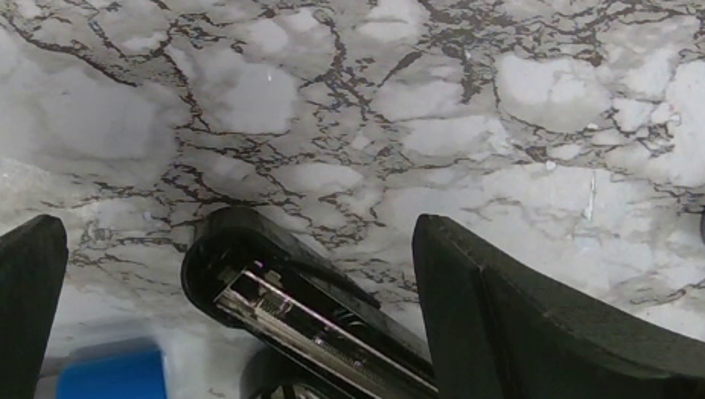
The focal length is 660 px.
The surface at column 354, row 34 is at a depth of 19 centimetres.
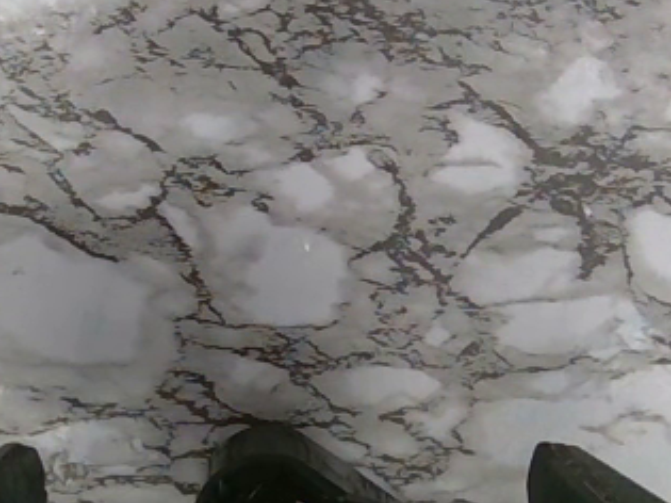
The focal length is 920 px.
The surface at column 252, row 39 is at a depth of 18 centimetres.
